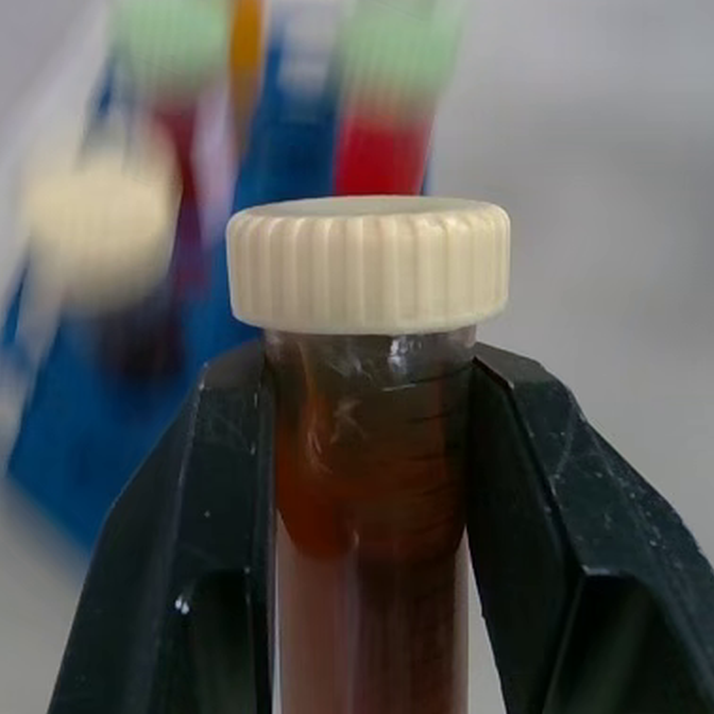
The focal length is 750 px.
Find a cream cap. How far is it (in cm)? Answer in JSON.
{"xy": [329, 265], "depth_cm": 7.9}
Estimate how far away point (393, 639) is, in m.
0.089
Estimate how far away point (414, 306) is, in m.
0.079
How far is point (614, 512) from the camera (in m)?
0.063
